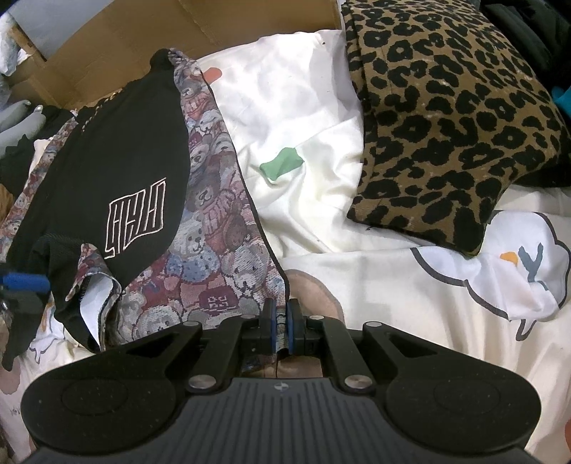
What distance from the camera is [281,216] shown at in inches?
7.29

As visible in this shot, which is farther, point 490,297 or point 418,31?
point 418,31

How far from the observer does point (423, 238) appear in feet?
0.489

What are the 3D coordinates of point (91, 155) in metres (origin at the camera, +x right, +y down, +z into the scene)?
(-0.294, -0.133, 0.319)

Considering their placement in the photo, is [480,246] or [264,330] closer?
[264,330]

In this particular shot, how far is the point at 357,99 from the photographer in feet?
0.706

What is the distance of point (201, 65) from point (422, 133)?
15.19 inches

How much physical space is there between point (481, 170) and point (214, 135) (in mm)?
238

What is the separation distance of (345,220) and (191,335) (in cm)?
13.1

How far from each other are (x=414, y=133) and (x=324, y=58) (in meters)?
0.184

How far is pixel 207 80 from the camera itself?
0.333 m

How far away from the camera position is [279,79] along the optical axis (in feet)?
0.914

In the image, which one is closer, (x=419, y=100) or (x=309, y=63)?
(x=419, y=100)

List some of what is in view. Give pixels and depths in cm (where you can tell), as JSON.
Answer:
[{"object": "white outline logo", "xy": [137, 216]}, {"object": "leopard print pillow", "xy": [446, 125], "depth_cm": 15.4}, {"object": "brown cardboard box", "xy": [150, 39], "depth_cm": 37.5}, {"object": "white sheet", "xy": [307, 118], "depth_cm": 23.3}]

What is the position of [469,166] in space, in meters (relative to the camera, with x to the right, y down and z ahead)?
(0.127, -0.052, 0.144)

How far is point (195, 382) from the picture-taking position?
5.6 cm

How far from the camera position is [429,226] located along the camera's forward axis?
141 mm

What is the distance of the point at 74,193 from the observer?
0.304 m
